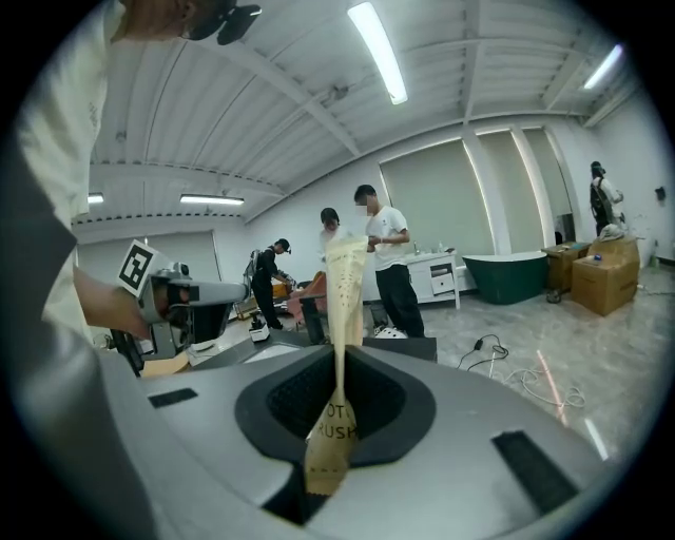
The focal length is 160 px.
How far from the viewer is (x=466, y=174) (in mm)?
2018

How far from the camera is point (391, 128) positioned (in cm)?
215.9

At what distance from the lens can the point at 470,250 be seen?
87.68 inches

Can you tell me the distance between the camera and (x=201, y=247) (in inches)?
150.19

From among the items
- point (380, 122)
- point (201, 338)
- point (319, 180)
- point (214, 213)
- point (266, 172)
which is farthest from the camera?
point (214, 213)

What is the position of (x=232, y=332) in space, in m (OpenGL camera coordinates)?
(-2.317, -1.480, -2.990)

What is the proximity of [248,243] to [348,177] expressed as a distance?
396.1 cm

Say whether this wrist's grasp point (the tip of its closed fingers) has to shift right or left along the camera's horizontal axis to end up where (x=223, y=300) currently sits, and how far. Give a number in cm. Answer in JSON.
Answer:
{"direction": "left", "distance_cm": 14.8}

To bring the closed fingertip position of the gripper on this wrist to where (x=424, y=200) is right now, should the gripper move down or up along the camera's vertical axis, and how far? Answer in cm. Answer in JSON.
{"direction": "up", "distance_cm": 121.5}

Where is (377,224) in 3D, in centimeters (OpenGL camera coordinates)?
(38.1, 40.1, -145.3)

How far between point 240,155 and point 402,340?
3129 millimetres

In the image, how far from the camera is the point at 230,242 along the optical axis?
177.75 inches

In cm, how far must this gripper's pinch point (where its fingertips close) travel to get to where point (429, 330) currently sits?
203.2

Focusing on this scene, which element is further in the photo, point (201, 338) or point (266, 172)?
point (266, 172)

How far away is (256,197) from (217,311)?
180.82 inches

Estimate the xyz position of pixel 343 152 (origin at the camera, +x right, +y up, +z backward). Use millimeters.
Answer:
(125, 2259, -2741)

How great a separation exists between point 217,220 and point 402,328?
17.990ft

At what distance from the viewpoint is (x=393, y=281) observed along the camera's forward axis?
4.613 feet

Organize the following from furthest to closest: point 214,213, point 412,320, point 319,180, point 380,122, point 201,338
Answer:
point 214,213 > point 319,180 > point 380,122 > point 412,320 > point 201,338

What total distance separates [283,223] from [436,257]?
3731 millimetres

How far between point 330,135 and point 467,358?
3.418 metres

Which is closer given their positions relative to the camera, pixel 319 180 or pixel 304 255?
pixel 319 180

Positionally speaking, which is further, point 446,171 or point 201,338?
point 446,171

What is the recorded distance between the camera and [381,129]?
2.168 m

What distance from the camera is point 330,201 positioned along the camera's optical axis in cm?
336.6

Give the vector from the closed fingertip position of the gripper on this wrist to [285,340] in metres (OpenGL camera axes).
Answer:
(-0.224, -0.277, -0.544)

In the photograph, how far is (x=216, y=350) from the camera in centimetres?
218.9
